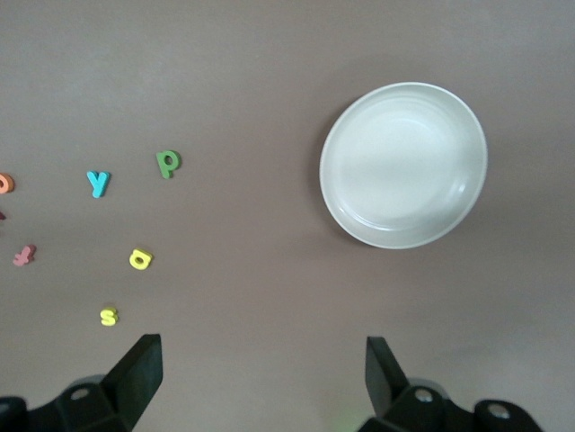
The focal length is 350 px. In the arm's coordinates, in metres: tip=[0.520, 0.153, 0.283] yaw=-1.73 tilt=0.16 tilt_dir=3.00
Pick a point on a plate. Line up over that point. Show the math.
Plate: at (404, 161)
Spot straight below the gripper: (278, 202)
Error right in the picture: about 0.157 m
Error up in the picture: about 0.052 m
Picture right, in the arm's axes = (cos(yaw), sin(yaw)) = (cos(-1.73), sin(-1.73)) = (-0.159, -0.987)
Picture up, in the arm's axes = (-sin(yaw), cos(yaw)) = (0.987, -0.159)
Move = error right * picture right + error up * picture up = 0.157 * (-0.159, -0.987) + 0.052 * (0.987, -0.159) = (0.026, -0.163) m
Target = tip + move = (0.520, 0.153) + (0.026, -0.163) = (0.546, -0.010) m
Length of the move = sqrt(0.026^2 + (-0.163)^2) = 0.165 m
Lined up already (within 0.02 m)? 0.165 >= 0.02, so no
